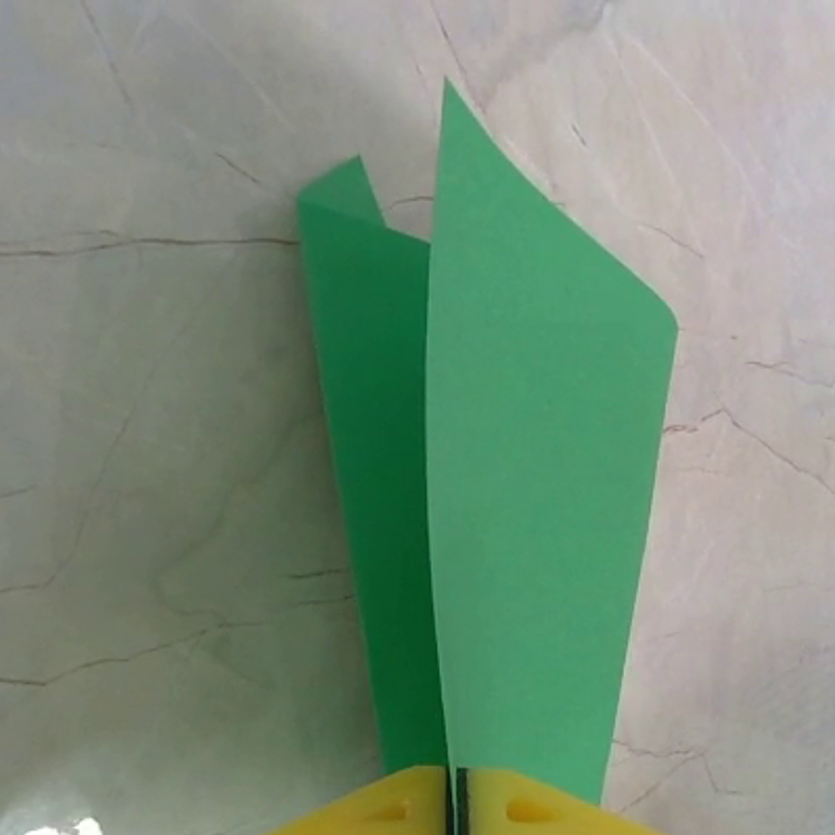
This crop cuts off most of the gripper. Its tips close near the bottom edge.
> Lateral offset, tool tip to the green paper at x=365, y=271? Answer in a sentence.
It comes to 14mm to the left.
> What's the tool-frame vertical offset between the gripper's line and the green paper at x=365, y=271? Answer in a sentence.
Offset is 50mm up.
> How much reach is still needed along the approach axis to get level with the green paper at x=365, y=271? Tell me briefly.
58mm forward.
